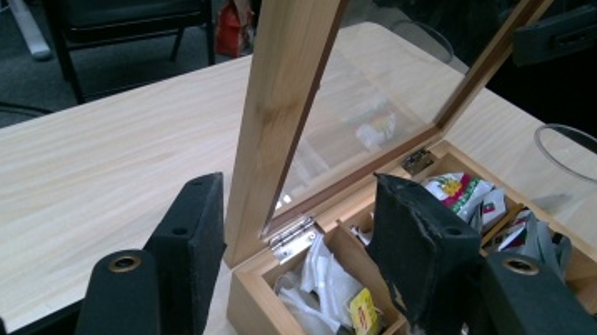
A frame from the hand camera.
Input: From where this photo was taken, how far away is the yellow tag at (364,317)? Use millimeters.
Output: That's 220 millimeters.
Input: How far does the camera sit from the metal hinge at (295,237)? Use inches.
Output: Depth: 9.2 inches.
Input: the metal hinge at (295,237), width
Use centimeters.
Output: About 1.7 centimeters, judging by the image.
